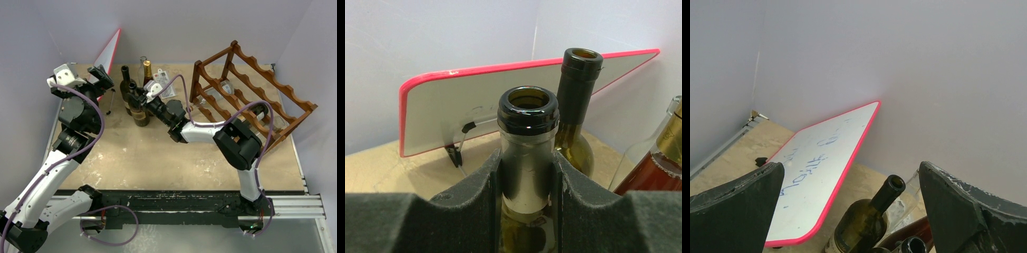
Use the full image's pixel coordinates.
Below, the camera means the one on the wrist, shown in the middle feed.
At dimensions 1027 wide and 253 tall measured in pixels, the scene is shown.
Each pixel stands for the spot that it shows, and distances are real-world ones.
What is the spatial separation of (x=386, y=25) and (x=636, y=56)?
1.458 feet

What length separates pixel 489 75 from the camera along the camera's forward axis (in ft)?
0.725

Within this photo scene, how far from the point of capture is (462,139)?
40.3 cm

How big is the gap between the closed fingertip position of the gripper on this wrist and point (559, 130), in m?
0.061

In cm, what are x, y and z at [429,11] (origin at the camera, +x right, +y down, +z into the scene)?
(-16.7, -22.9, 47.0)

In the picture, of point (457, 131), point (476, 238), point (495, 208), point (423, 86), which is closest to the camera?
point (476, 238)

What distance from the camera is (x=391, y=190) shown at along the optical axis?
0.411m

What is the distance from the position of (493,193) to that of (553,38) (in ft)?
1.896

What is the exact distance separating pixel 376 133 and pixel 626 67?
1.756 feet

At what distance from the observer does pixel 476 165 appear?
46.8 centimetres

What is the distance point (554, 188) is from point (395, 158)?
440mm

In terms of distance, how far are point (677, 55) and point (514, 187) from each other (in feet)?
1.333

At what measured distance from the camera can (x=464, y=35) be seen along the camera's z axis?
1.764 ft

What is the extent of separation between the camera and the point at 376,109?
502mm

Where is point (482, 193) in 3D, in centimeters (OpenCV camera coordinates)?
(-1.1, 2.3, 8.0)

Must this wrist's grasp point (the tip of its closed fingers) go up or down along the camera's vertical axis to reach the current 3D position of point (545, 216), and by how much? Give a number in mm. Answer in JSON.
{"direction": "down", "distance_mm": 37}

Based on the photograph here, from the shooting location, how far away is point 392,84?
0.497 meters

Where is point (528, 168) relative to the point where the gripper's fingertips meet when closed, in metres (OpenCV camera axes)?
(-0.002, 0.003, -0.035)

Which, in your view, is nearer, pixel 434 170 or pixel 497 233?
pixel 497 233

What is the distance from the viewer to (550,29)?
0.605 meters

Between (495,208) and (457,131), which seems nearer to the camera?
(495,208)

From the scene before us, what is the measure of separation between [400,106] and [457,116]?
0.092 m

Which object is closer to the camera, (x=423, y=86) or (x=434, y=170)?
(x=423, y=86)

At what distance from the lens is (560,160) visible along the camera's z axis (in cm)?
11.8

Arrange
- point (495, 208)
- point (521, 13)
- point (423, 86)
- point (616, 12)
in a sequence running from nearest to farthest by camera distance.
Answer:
point (495, 208), point (423, 86), point (616, 12), point (521, 13)

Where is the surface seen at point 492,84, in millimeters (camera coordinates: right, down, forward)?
(-22, -44, 246)

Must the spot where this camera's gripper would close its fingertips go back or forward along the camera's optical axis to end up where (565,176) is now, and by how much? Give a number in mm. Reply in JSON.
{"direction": "back", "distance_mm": 53}
